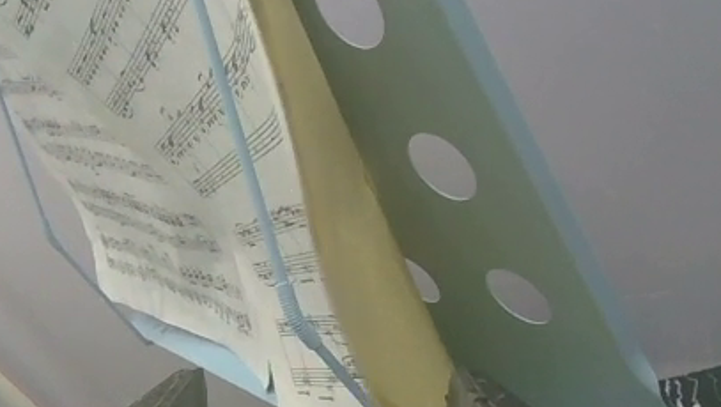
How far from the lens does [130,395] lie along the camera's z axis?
89.5 cm

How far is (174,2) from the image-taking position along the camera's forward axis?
0.217 meters

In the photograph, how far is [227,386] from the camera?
866 millimetres

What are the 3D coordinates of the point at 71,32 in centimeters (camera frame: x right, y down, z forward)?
(-10.7, -6.3, 28.9)

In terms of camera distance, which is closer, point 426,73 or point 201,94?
point 426,73

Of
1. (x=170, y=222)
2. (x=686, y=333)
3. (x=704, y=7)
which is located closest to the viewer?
(x=170, y=222)

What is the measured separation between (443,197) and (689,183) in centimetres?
54.7

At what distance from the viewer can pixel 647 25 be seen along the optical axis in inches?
23.74

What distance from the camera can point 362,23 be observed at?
170 mm

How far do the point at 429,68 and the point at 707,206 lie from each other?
59.4 centimetres

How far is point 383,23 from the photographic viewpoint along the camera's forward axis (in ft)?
0.542

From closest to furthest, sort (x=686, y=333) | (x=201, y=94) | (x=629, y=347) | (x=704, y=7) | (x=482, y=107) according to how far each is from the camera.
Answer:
1. (x=482, y=107)
2. (x=629, y=347)
3. (x=201, y=94)
4. (x=704, y=7)
5. (x=686, y=333)

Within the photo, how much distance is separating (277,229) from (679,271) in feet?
2.001

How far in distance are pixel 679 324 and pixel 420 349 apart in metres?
0.613

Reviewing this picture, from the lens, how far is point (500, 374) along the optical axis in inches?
9.06

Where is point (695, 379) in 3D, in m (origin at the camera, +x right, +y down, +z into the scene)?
(0.339, 0.179, 0.773)

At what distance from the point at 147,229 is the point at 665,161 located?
0.461 meters

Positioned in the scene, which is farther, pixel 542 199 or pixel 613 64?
pixel 613 64

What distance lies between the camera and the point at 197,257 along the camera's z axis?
1.159 ft

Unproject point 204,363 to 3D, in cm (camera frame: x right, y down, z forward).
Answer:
(-8.3, 8.5, 39.8)

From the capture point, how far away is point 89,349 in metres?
0.859

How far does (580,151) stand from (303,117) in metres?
0.516

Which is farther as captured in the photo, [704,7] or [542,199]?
[704,7]
